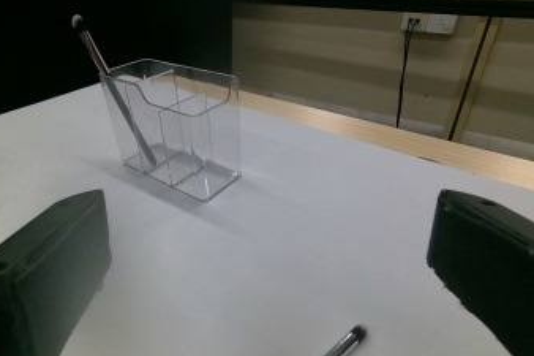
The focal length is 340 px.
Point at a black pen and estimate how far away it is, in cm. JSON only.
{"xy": [337, 353], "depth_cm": 19.0}
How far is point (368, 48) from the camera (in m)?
1.37
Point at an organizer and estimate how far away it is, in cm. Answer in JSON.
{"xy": [193, 159], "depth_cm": 29.1}
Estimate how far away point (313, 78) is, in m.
1.57
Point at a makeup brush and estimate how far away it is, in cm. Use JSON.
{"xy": [76, 19], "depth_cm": 30.5}
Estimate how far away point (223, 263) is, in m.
0.25
